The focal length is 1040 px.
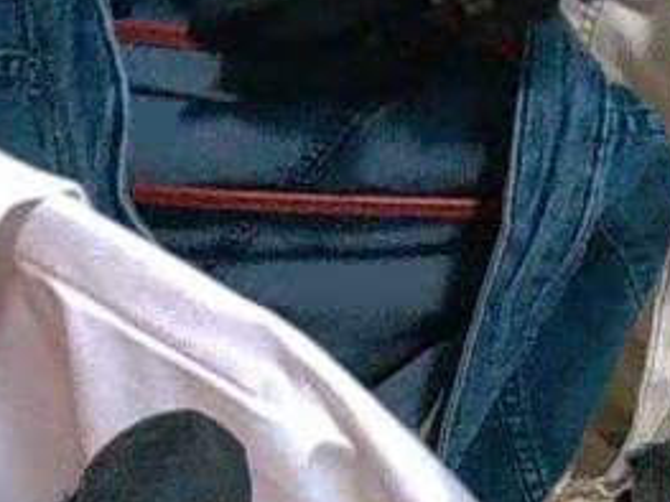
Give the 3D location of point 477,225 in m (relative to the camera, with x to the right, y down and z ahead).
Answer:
(0.046, -0.008, 0.338)

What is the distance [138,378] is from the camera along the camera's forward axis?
232 mm

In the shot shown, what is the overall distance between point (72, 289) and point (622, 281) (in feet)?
0.656

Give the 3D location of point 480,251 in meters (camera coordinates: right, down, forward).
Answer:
(0.047, 0.001, 0.339)

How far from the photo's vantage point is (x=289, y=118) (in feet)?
1.102

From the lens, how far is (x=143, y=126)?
0.334 meters

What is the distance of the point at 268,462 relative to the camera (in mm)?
236

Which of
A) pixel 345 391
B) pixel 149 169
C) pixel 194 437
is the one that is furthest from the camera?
pixel 149 169

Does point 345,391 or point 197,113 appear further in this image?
point 197,113

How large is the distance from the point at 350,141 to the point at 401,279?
0.047 meters

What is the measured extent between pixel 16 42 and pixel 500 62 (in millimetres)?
147

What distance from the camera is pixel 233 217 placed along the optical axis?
1.108 feet

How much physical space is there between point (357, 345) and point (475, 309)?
0.040 metres

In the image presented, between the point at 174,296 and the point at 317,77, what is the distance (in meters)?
0.121

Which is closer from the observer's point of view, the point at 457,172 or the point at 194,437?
the point at 194,437

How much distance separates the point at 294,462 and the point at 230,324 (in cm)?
3.5

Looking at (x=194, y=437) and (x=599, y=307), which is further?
(x=599, y=307)

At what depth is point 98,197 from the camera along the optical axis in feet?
0.991

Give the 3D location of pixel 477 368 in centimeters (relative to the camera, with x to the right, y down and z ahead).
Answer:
(4.3, 3.5, 30.9)

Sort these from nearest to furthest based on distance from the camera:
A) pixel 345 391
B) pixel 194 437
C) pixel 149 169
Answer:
1. pixel 194 437
2. pixel 345 391
3. pixel 149 169

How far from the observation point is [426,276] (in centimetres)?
33.9

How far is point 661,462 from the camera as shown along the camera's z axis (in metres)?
0.095

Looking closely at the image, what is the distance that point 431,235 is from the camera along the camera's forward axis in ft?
1.113
